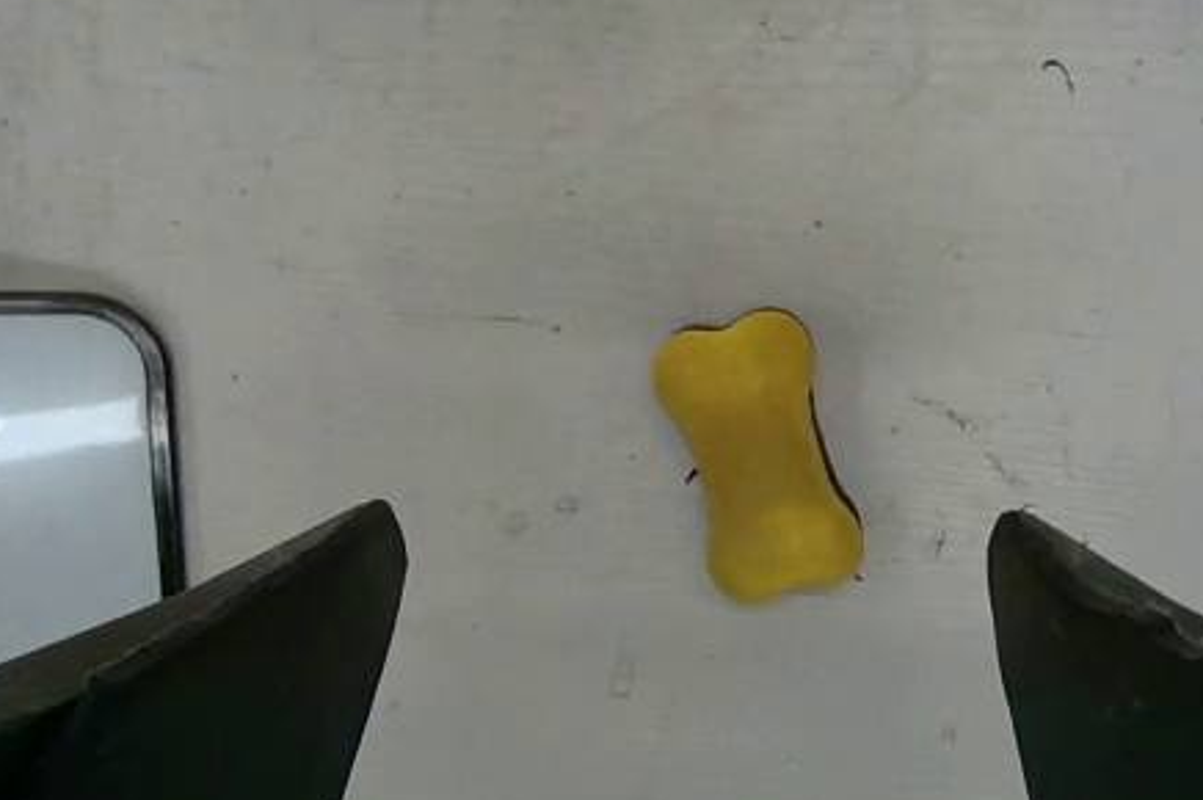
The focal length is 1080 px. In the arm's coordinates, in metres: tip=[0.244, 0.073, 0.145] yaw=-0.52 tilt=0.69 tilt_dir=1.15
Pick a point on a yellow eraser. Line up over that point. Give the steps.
Yellow eraser: pixel (732, 384)
Spot straight below the gripper: (748, 386)
Offset right in the picture ≈ -0.004 m
Offset up in the picture ≈ 0.000 m
Picture right, in the arm's axes = (cos(yaw), sin(yaw)) = (cos(-0.52), sin(-0.52)) = (0.868, -0.497)
Picture up, in the arm's axes = (-sin(yaw), cos(yaw)) = (0.497, 0.868)
Move = offset right · picture right + offset up · picture up = -0.004 · (0.868, -0.497) + 0.000 · (0.497, 0.868) = (-0.003, 0.002) m
Target = tip + move = (0.244, 0.073) + (-0.003, 0.002) = (0.241, 0.075) m
Length of the move = √((-0.003)² + 0.002²) = 0.004 m
Lined up before moving (within 0.02 m)? 0.004 < 0.02, so yes
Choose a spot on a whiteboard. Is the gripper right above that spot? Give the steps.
Whiteboard: pixel (9, 417)
Spot straight below the gripper: (748, 386)
Offset right in the picture ≈ -0.207 m
Offset up in the picture ≈ -0.017 m
Picture right, in the arm's axes = (cos(yaw), sin(yaw)) = (cos(-0.52), sin(-0.52)) = (0.868, -0.497)
Picture up, in the arm's axes = (-sin(yaw), cos(yaw)) = (0.497, 0.868)
Move = offset right · picture right + offset up · picture up = -0.207 · (0.868, -0.497) + (-0.017) · (0.497, 0.868) = (-0.188, 0.088) m
Target = tip + move = (0.244, 0.073) + (-0.188, 0.088) = (0.056, 0.161) m
Length of the move = √((-0.188)² + 0.088²) = 0.208 m
Lined up (within 0.02 m)? 0.208 ≥ 0.02, so no
